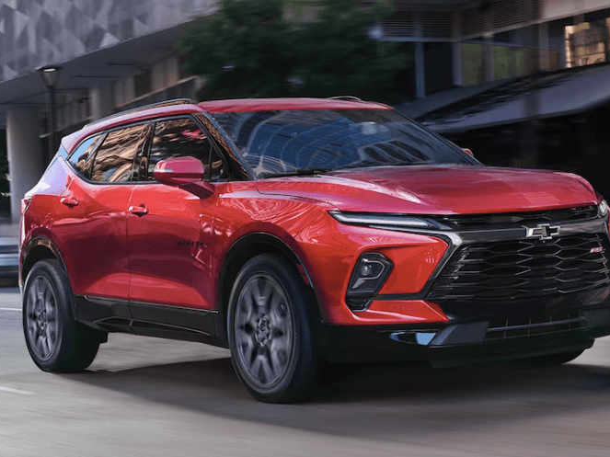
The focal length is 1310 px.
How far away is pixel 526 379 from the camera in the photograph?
7401 millimetres

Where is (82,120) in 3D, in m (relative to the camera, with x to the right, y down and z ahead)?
(-8.48, -4.10, 50.18)

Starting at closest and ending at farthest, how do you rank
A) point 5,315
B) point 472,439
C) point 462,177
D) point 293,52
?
point 472,439 → point 462,177 → point 5,315 → point 293,52

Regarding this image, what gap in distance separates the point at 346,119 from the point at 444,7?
2346 centimetres

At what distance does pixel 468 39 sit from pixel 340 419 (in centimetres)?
2455

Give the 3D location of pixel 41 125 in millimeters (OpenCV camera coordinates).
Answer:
(-11582, -4539, 58030)

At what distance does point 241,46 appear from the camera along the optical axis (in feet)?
82.1

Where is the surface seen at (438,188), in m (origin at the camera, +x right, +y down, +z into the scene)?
(0.66, -0.20, 6.47)

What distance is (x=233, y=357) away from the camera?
7.15m

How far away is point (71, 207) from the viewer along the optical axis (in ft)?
28.9

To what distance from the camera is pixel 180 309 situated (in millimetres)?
7590

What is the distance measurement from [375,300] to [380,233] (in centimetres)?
33

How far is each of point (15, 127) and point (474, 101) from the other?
3354 cm

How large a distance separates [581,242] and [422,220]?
3.03ft

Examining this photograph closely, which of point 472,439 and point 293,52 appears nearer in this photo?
point 472,439

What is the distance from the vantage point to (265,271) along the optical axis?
22.2 feet

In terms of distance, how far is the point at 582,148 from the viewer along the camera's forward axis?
77.6 ft

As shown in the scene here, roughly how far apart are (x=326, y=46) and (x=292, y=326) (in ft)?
61.5

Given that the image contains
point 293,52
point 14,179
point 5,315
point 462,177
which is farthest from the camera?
point 14,179

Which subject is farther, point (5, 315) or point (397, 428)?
point (5, 315)

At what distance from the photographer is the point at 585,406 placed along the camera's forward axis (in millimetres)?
6377

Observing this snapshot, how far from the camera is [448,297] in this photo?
20.7 ft

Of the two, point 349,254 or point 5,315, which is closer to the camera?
point 349,254
